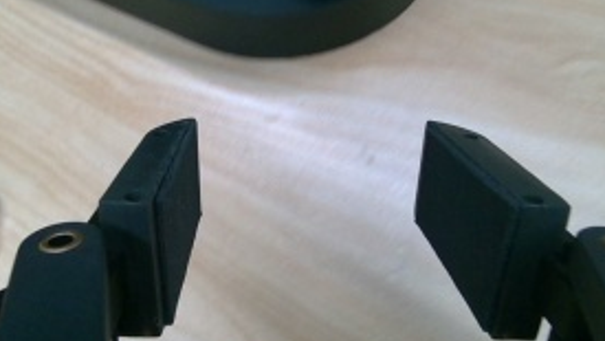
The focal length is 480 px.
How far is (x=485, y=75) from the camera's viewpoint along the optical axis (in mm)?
193

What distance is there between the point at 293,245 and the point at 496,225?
0.325ft

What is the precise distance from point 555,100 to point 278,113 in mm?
107

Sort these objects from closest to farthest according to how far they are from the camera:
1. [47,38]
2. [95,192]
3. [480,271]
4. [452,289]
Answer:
[480,271] → [452,289] → [95,192] → [47,38]

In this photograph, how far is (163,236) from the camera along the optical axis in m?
0.075

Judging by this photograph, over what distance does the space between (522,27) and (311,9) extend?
9.1cm

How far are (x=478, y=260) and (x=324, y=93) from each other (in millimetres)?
120

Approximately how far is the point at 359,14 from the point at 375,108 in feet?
0.123

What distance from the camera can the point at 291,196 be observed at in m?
0.179

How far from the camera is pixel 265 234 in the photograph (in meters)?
0.174

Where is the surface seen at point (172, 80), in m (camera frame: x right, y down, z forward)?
(-0.056, -0.039, 0.202)

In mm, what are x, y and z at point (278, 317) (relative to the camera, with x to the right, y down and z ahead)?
(-9, 49, 163)

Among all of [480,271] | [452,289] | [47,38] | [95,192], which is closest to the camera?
[480,271]

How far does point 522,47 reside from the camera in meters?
0.197

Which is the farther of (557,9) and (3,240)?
(557,9)

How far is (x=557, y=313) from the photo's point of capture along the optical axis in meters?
0.076

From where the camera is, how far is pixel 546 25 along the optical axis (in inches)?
7.91

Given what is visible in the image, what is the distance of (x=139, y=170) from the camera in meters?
0.082

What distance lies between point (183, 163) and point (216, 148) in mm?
98

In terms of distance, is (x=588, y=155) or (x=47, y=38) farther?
(x=47, y=38)

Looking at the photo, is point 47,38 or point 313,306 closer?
point 313,306

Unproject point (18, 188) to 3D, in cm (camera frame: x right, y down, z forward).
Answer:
(-11.6, 0.7, 18.7)

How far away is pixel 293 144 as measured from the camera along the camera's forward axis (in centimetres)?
18.7
